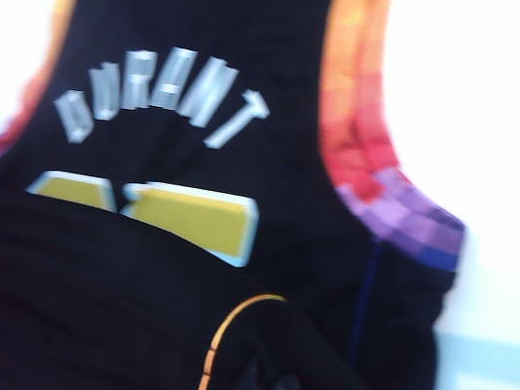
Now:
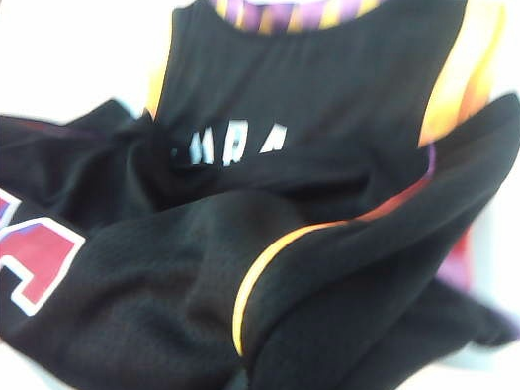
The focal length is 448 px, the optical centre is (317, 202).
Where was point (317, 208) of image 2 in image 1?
out of view
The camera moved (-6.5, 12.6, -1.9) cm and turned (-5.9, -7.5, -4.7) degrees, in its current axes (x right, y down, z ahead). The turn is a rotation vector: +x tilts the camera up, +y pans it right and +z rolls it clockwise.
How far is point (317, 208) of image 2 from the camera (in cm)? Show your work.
Same point in image 1: out of view, so can't triangulate
Estimated depth ≈ 26.5 cm
